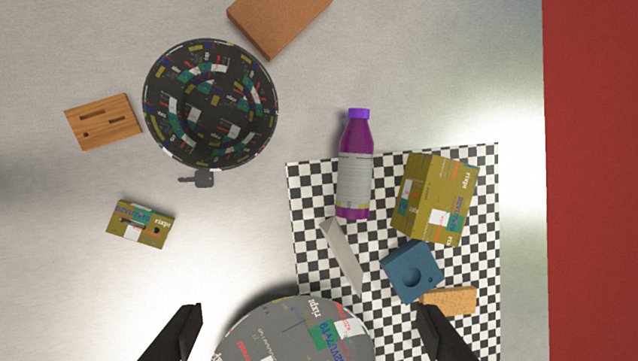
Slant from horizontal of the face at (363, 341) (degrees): 29
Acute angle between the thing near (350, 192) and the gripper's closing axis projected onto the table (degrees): 87
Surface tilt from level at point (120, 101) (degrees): 0
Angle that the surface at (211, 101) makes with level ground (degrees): 0
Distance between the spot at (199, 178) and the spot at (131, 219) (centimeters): 10
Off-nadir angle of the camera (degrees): 14
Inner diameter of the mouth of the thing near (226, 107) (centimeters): 14
